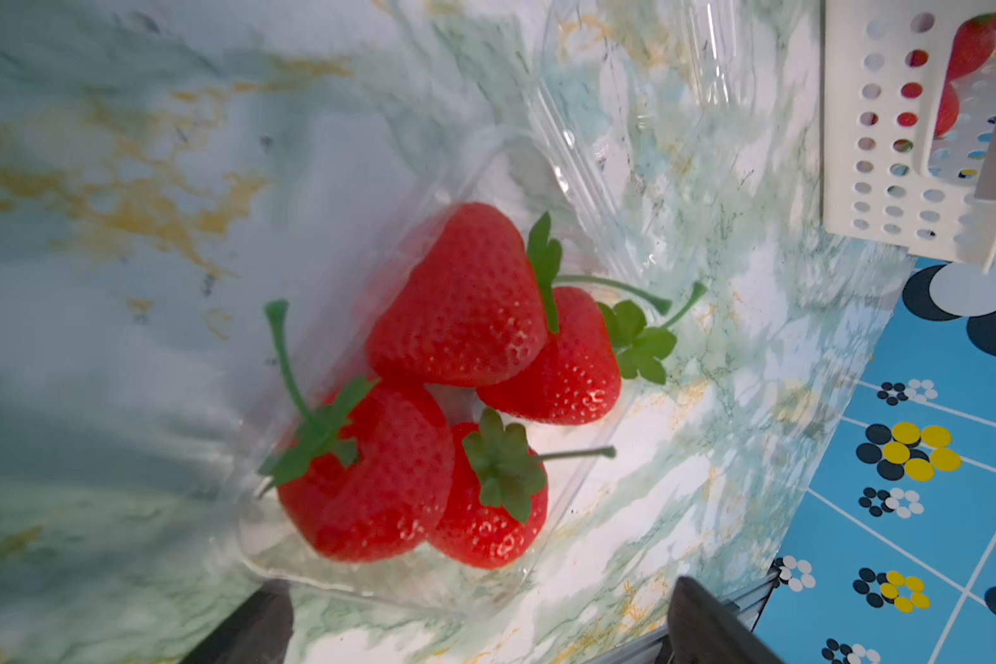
So is the red strawberry at (462,332) closer to the fingertips, or the white perforated basket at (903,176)?
Answer:
red strawberry
